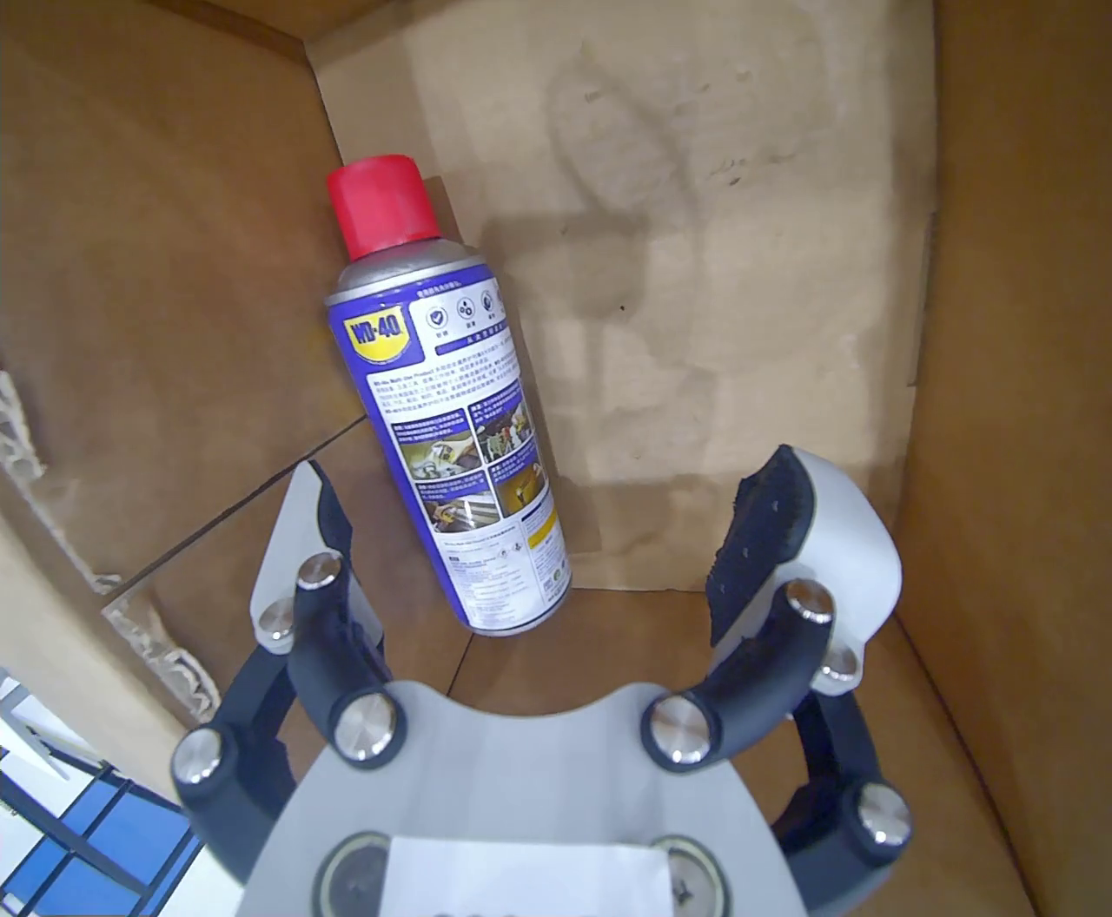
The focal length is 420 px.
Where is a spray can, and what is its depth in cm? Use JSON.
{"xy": [453, 433], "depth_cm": 14.7}
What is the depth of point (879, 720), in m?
0.16
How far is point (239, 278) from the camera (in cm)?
12.3
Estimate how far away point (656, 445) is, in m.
0.20
